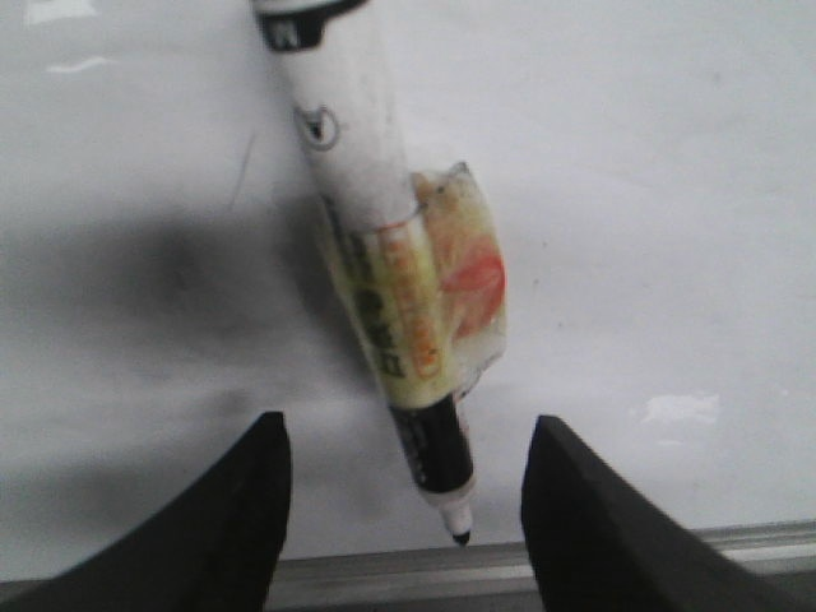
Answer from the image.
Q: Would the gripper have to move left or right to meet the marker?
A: left
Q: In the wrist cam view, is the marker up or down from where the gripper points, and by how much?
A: up 7 centimeters
